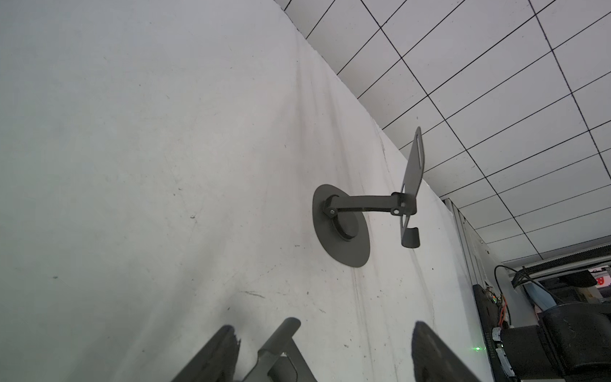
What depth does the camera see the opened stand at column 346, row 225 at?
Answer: 0.239 metres
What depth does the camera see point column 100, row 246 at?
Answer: 0.115 metres
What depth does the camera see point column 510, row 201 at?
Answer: 0.526 metres
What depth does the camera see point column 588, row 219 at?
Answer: 0.499 metres
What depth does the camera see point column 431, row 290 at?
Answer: 0.312 metres
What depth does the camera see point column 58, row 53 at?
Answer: 0.140 metres
